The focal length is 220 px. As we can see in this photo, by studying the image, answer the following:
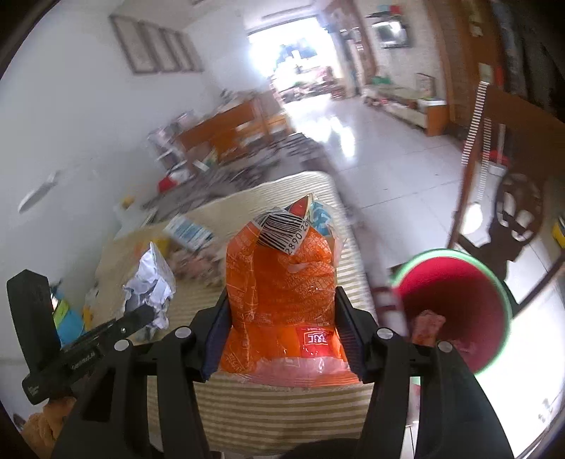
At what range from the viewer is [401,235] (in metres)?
1.21

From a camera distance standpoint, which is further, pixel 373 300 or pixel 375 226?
pixel 375 226

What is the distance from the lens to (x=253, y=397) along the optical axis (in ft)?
0.69

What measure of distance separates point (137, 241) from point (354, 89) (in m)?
5.18

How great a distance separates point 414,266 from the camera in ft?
1.10

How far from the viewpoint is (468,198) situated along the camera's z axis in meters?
0.45

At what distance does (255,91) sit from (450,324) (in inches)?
157.07

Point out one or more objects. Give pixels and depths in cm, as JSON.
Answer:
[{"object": "orange plastic snack bag", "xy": [282, 292], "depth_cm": 9.3}]

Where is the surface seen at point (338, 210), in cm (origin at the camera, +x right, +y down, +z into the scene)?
(9.9, -4.9, 38.6)

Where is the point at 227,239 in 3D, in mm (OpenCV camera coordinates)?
(-119, 3, 449)

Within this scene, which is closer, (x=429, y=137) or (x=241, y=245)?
(x=241, y=245)

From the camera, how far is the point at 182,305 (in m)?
0.36

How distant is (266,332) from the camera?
98 mm

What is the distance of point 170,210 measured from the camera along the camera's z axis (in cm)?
71.3

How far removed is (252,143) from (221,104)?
2.86 meters

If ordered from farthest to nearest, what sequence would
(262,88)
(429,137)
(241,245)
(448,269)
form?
(262,88), (429,137), (448,269), (241,245)

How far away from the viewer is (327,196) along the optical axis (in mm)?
429

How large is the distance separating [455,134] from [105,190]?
10.228 ft
